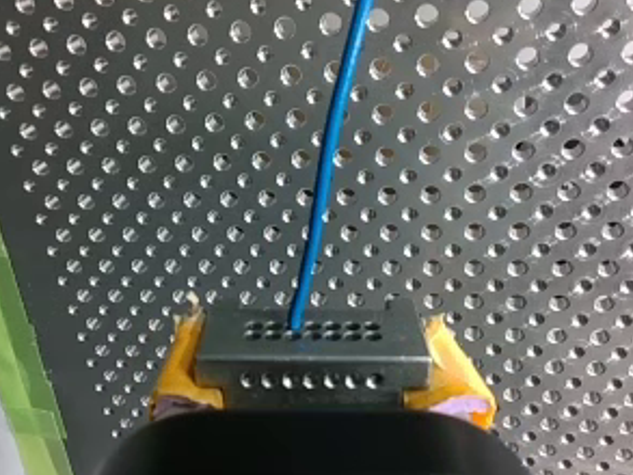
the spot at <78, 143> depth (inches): 13
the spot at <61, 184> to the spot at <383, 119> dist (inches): 7
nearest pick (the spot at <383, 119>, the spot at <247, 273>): spot at <383, 119>
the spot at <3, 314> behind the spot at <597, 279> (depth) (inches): 3
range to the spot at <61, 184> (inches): 14
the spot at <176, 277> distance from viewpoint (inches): 14
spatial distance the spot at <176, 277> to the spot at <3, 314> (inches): 5
